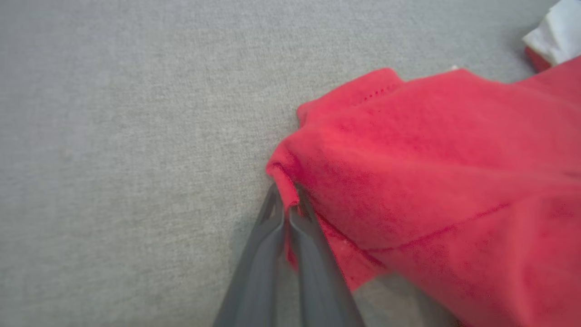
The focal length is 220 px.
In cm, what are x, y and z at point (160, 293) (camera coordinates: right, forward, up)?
(-4.9, 8.1, -4.4)

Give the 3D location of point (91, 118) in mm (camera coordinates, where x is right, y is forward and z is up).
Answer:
(-92, 99, 26)

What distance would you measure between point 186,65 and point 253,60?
36 mm

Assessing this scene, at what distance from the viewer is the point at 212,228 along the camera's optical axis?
0.296 ft

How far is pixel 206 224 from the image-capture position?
0.09 metres

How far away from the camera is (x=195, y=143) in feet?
0.33

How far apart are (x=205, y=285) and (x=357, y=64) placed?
139 mm

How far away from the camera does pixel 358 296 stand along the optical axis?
9.1 cm

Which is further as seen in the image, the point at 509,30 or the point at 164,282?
the point at 509,30

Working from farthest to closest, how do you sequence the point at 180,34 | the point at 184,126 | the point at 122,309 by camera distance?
the point at 180,34
the point at 184,126
the point at 122,309

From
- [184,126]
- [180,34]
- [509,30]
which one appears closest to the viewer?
[184,126]

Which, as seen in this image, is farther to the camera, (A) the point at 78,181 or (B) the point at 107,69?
(B) the point at 107,69

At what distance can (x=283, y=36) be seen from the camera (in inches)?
5.23

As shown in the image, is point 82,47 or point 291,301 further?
point 82,47

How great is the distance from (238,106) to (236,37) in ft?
0.16

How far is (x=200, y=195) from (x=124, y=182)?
0.106 ft

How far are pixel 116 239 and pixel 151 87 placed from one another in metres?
0.07

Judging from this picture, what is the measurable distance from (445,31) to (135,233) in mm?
231

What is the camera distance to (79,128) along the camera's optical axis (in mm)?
96

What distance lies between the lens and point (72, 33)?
11.6cm

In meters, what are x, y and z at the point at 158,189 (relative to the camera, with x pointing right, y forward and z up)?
(-0.055, 0.092, -0.006)

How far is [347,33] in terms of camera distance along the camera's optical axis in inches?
5.56

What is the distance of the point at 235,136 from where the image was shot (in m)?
0.10
